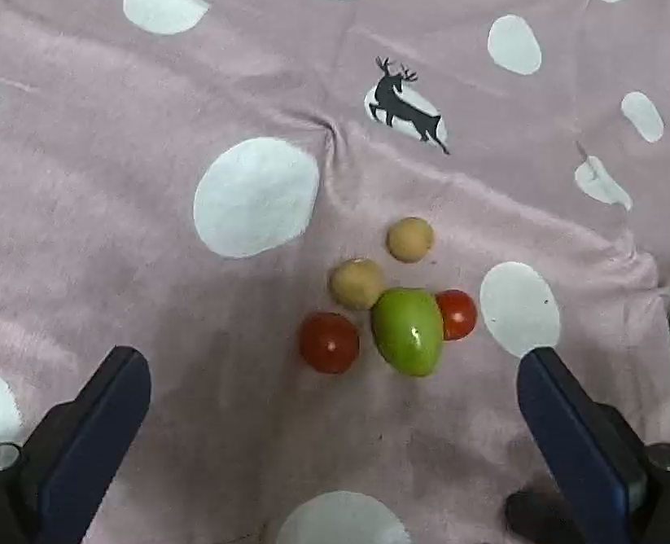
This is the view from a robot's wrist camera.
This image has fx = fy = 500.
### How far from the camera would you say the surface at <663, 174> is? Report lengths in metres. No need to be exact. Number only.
0.48

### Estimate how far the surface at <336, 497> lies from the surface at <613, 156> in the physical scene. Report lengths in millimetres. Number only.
423

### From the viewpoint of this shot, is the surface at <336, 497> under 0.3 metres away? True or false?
True.

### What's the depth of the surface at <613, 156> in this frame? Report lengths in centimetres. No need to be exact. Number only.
44

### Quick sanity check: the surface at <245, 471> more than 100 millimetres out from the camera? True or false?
True.

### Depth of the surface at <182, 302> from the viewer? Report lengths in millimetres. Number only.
220

